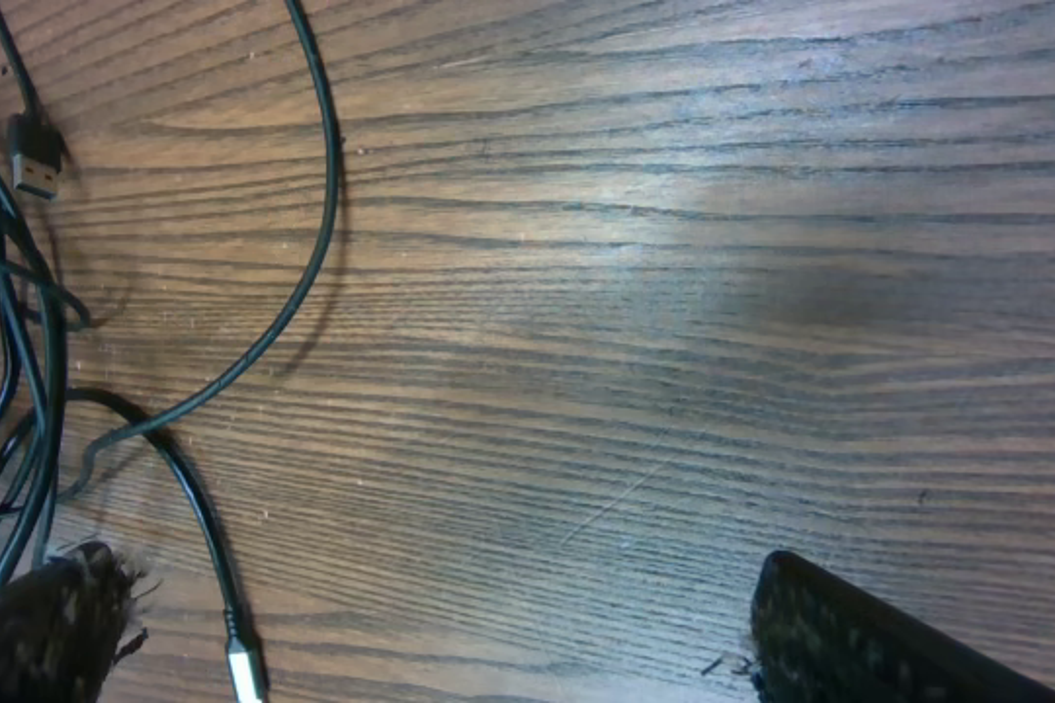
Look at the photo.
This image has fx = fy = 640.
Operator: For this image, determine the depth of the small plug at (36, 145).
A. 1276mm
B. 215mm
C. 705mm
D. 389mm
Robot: B. 215mm
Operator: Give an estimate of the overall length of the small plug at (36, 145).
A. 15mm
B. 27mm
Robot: B. 27mm
